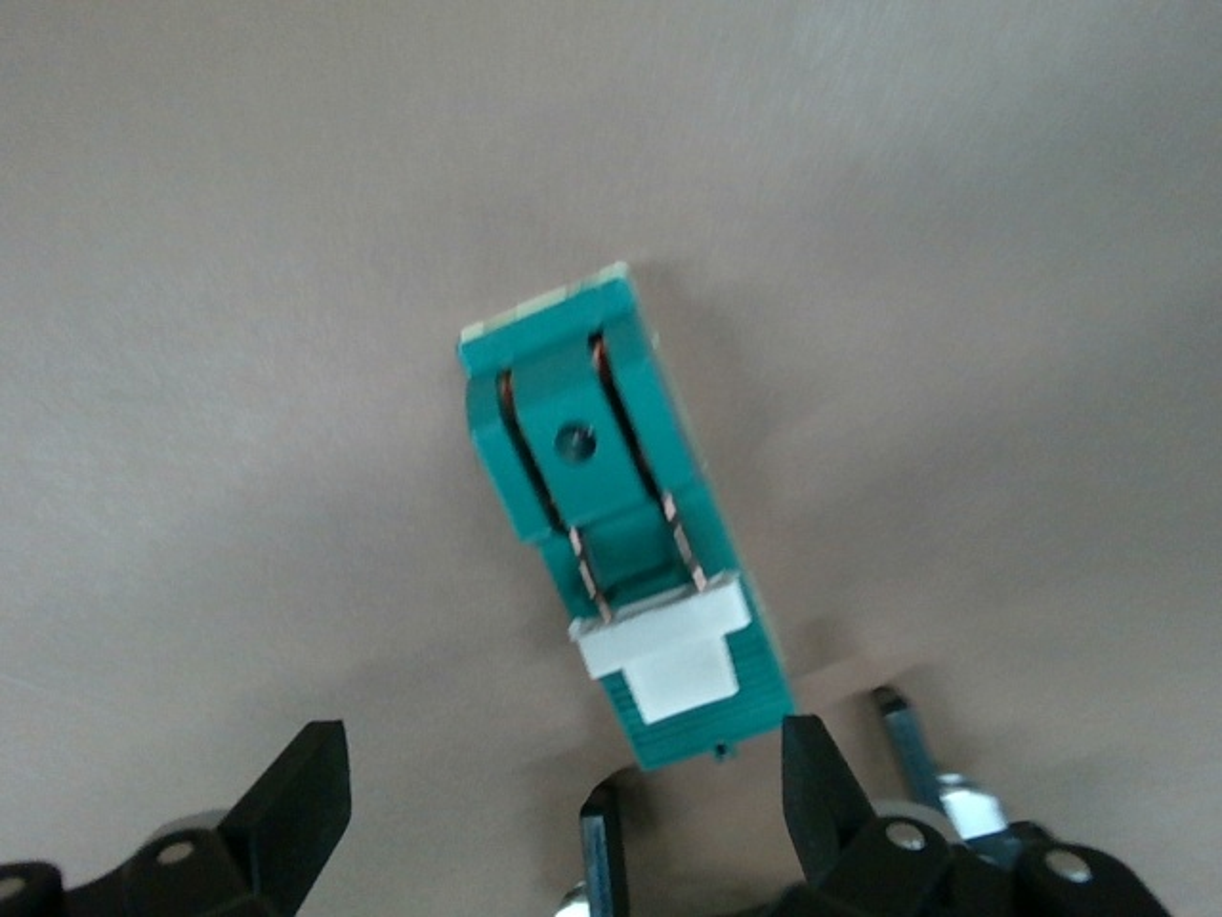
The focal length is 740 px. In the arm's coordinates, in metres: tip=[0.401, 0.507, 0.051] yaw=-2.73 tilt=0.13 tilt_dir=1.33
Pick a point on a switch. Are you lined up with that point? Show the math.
Switch: at (611, 516)
Going straight down, the gripper lands at: (588, 638)
Gap right in the image ≈ 0.010 m
Gap up in the image ≈ 0.048 m
Image right, in the arm's axes = (cos(yaw), sin(yaw)) = (cos(-2.73), sin(-2.73)) = (-0.916, -0.400)
Image up, in the arm's axes = (-sin(yaw), cos(yaw)) = (0.400, -0.916)
Move = gap right × image right + gap up × image up = 0.010 × (-0.916, -0.400) + 0.048 × (0.400, -0.916) = (0.010, -0.048) m
Goal = tip + move = (0.401, 0.507) + (0.010, -0.048) = (0.411, 0.459) m
Distance to move = √(0.010² + (-0.048)²) = 0.049 m
Lined up (within 0.02 m)? 0.049 ≥ 0.02, so no
